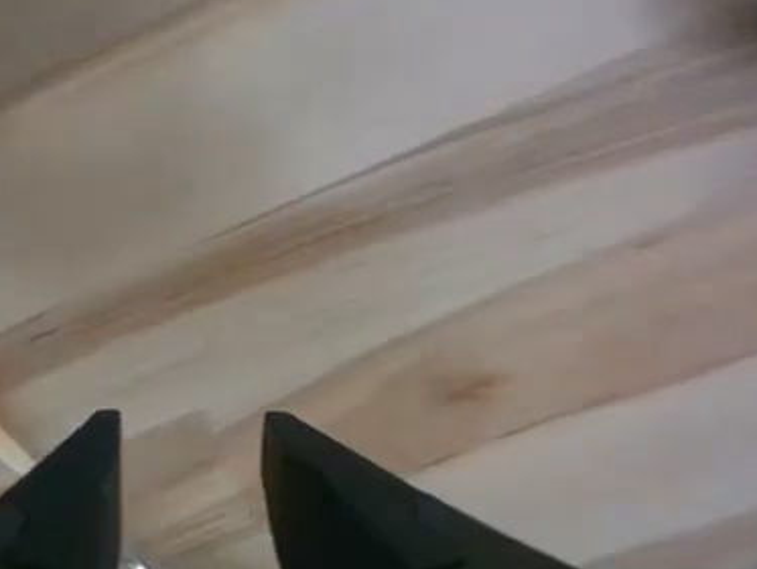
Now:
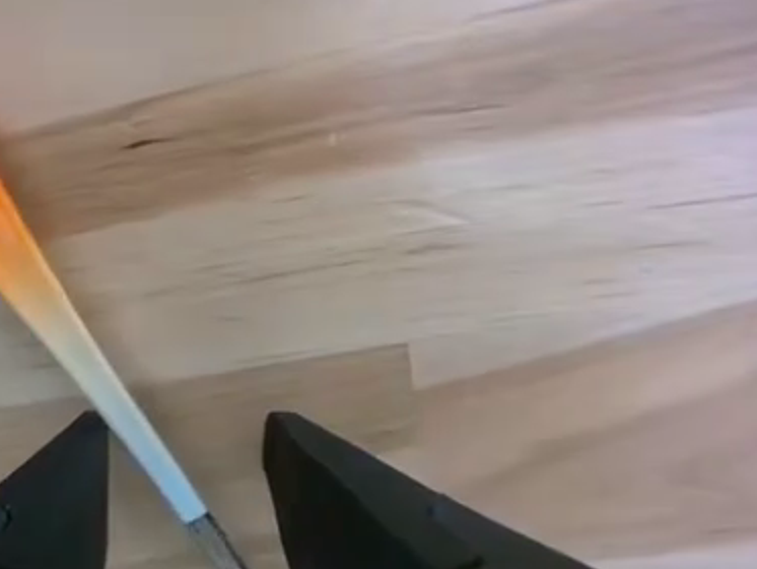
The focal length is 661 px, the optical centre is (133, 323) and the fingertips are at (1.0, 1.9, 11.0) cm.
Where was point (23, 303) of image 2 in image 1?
out of view
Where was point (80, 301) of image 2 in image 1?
[13, 426]
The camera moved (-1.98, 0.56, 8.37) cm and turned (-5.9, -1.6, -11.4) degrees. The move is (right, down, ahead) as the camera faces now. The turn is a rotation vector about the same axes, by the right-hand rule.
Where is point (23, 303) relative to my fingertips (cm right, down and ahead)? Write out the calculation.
Same point in image 1: out of view, so can't triangulate
Estimated depth ≈ 9.3 cm
Right of the camera = (x - centre x) * depth / focal length = (23 - 133) * 9.3 / 661 = -1.5 cm
Down from the camera = (y - centre y) * depth / focal length = (303 - 323) * 9.3 / 661 = -0.3 cm
Offset = (right, down, depth) - fingertips = (-1.5, -0.3, 9.3) - (1.0, 1.9, 11.0) = (-2.5, -2.2, -1.7) cm
If I closed now, would that point be between the fingertips? no
